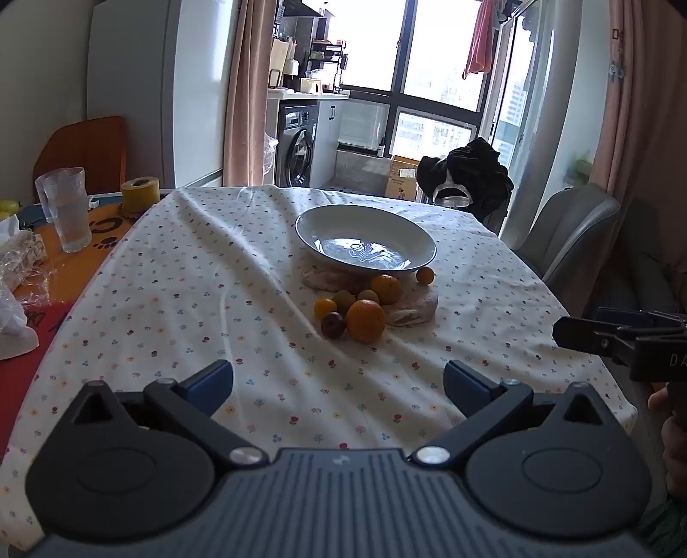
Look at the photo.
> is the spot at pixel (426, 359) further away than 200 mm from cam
yes
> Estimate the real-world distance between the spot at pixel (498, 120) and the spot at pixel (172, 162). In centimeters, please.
around 214.1 cm
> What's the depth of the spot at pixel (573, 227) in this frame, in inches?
around 39.6 in
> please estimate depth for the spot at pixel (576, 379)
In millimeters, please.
around 305 mm
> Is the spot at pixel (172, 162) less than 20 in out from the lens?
no
